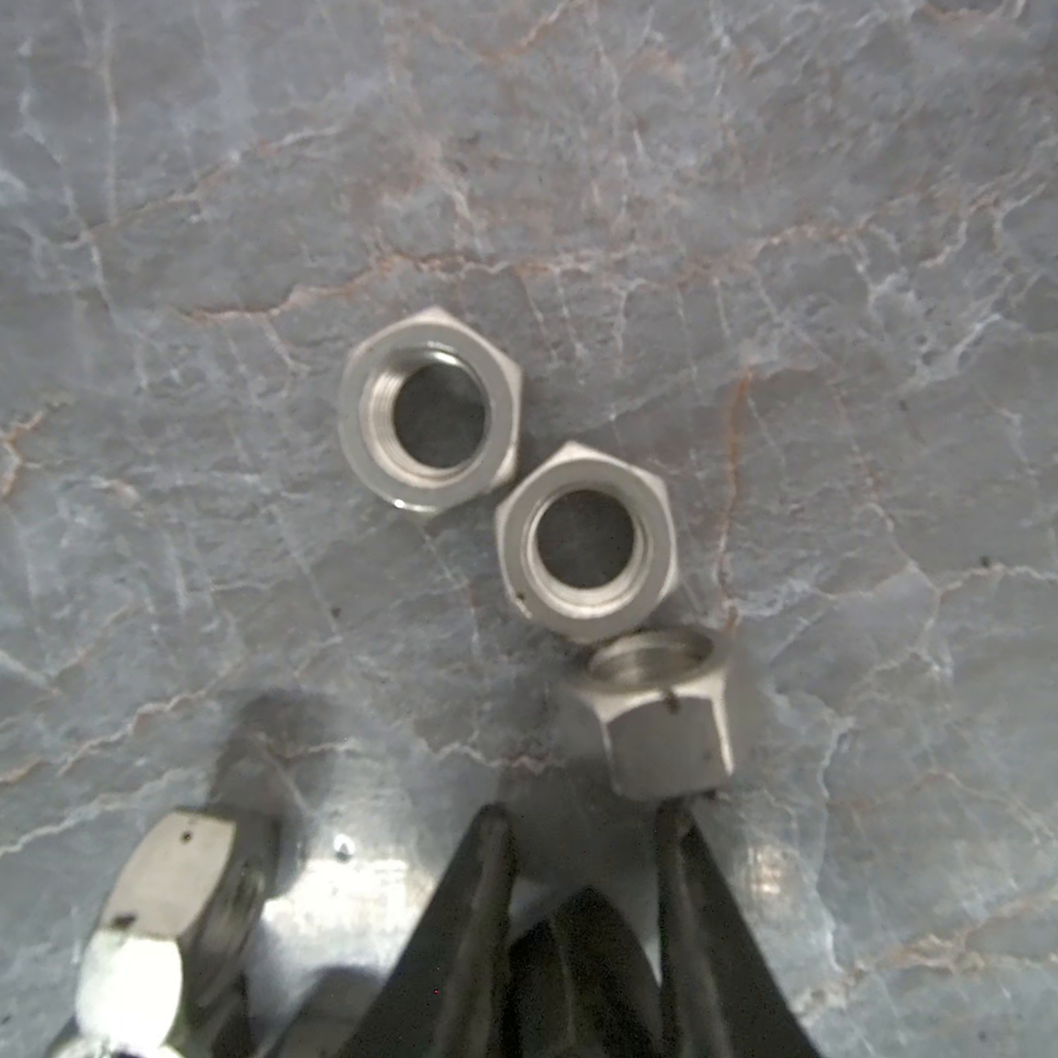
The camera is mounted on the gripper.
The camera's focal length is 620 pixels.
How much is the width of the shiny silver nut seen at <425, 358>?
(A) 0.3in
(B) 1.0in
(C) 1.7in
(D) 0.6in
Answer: (B) 1.0in
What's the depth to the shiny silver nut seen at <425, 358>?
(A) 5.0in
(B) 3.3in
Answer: (B) 3.3in
